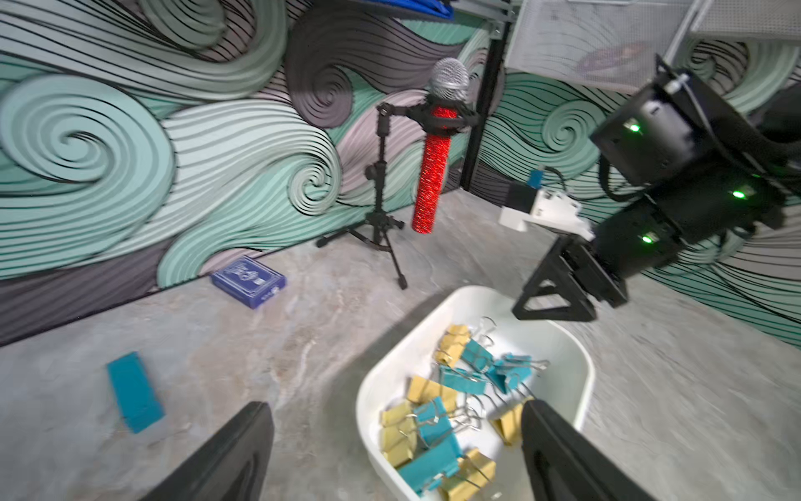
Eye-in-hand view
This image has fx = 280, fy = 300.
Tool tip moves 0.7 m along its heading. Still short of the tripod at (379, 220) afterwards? No
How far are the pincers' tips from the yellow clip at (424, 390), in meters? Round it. 0.24
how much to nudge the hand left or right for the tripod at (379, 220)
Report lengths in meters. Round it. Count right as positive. -0.03
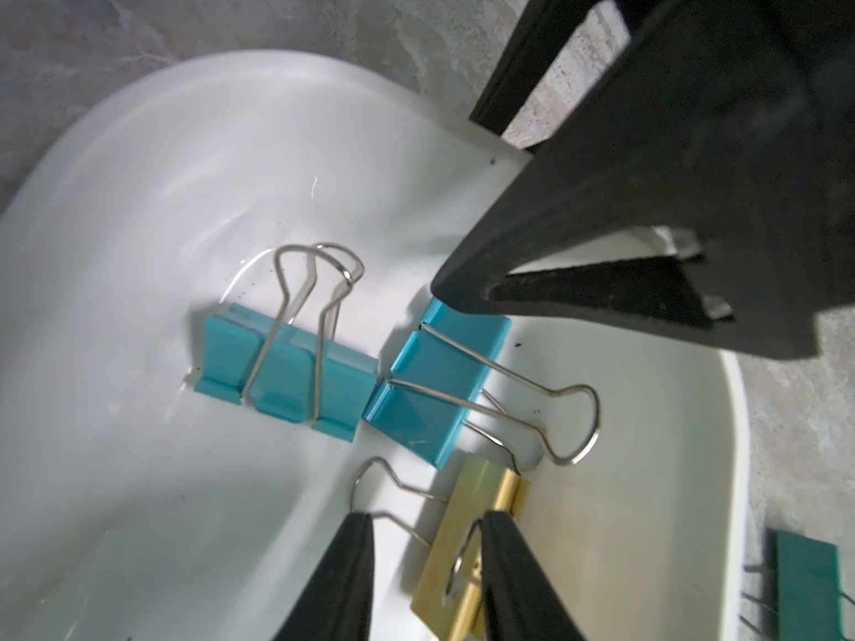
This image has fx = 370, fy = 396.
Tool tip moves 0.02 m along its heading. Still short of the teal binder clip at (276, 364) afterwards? Yes
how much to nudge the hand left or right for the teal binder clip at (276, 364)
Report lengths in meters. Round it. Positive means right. -0.04
